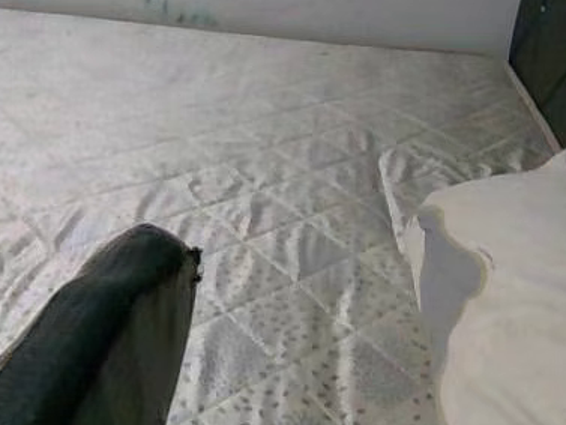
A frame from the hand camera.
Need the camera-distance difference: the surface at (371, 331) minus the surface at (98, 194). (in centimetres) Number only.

-19.4

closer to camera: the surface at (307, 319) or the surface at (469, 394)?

surface at (469, 394)

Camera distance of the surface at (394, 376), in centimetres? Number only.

60.6

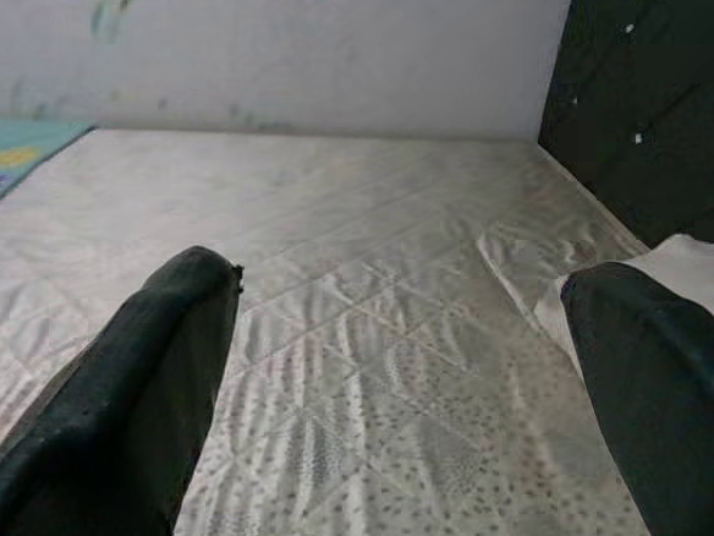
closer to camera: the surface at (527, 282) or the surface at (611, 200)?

surface at (527, 282)

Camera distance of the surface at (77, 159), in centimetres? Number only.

113.5

